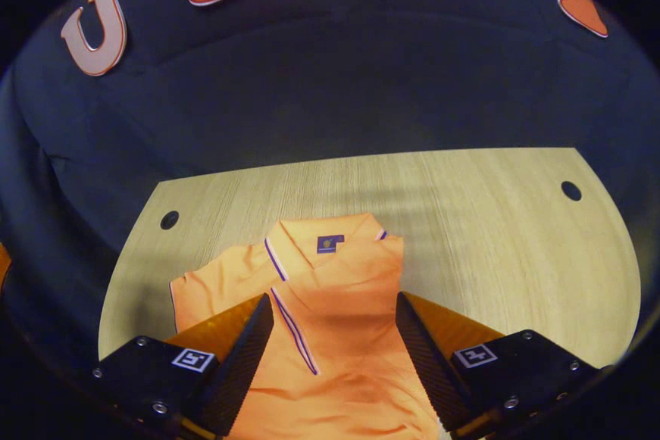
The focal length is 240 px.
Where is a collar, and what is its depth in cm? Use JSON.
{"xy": [290, 240], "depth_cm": 37.1}
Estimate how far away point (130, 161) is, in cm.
46.6
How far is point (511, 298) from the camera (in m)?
0.24
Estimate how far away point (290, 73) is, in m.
0.32
